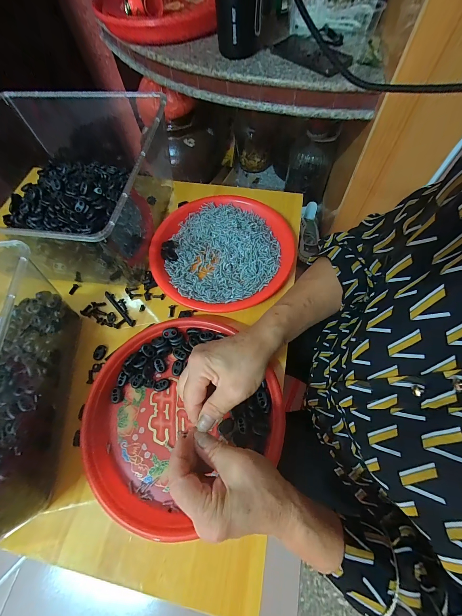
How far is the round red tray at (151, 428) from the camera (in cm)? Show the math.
Edge pixels: (182, 317), (182, 542)
Actual size ≈ 28.3 cm
Size in the image = 542 - 317 = 225 px
Focal length ≈ 260 px
Depth = focal length * actual size / size in the image = 260 * 28.3 / 225 = 32.7 cm
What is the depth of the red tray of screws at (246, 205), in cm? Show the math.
Edge pixels: (148, 254), (295, 254)
Actual size ≈ 24.1 cm
Size in the image = 295 - 148 = 147 px
Depth = focal length * actual size / size in the image = 260 * 24.1 / 147 = 42.6 cm
